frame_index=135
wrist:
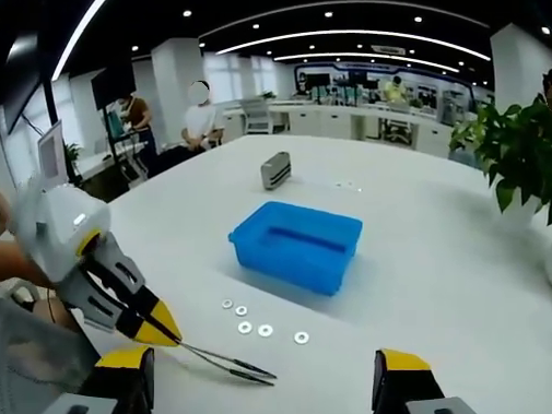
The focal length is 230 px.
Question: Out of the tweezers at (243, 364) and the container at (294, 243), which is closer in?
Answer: the tweezers

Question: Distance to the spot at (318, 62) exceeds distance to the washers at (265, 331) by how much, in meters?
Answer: 4.874 metres

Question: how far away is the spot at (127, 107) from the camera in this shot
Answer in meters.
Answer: 1.852 metres

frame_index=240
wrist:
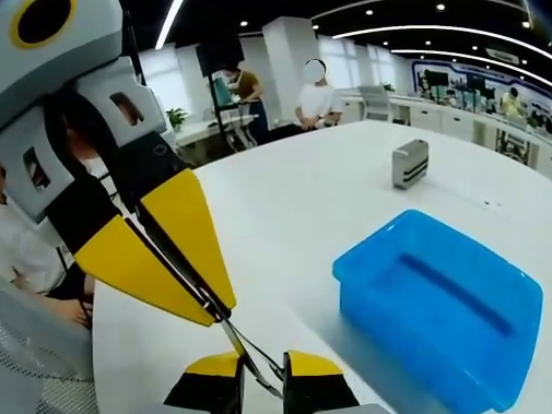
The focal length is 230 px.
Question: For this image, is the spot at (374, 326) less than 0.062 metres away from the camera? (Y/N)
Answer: N

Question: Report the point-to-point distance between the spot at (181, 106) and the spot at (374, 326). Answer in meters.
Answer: 4.442 metres

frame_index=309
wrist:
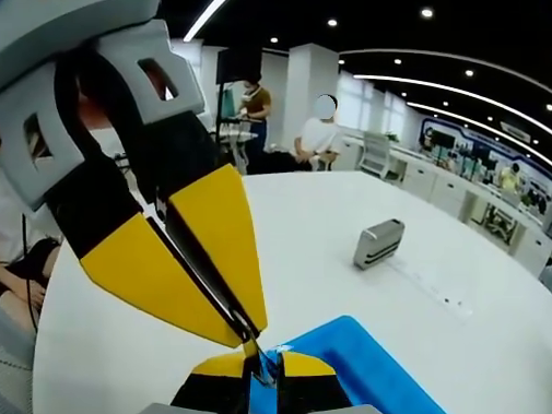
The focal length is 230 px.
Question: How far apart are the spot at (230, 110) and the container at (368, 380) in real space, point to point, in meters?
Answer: 1.738 metres

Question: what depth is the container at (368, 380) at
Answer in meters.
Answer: 0.163 metres

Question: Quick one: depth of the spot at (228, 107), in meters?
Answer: 1.595 metres

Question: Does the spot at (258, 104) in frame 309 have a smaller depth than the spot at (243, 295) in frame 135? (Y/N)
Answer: N

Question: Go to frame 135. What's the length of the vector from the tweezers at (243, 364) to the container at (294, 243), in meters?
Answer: 0.216 metres

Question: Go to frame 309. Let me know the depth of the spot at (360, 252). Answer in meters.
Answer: 0.354 metres

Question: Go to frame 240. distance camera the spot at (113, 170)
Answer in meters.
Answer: 0.070 metres

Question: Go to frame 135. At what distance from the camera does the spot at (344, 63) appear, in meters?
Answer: 4.752 metres

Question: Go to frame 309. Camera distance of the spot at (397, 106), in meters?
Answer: 5.037 metres

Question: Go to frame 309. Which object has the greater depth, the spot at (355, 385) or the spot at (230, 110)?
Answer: the spot at (230, 110)

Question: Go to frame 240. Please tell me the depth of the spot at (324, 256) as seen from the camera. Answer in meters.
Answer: 0.246 metres

